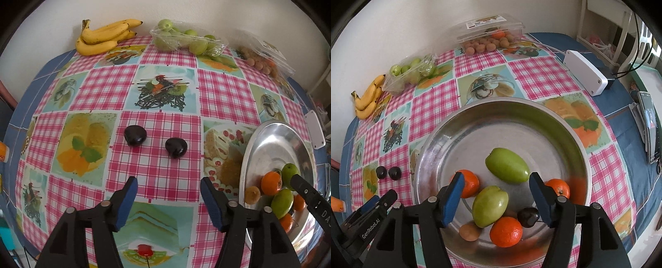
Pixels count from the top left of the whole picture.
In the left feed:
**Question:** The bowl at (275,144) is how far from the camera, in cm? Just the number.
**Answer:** 17.1

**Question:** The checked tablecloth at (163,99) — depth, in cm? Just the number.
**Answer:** 19.5

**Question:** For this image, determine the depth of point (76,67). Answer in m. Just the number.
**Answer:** 0.238

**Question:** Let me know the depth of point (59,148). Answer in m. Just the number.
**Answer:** 0.161

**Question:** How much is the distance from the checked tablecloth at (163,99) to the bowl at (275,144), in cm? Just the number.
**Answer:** 21.7

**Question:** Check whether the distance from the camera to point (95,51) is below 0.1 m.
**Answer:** No

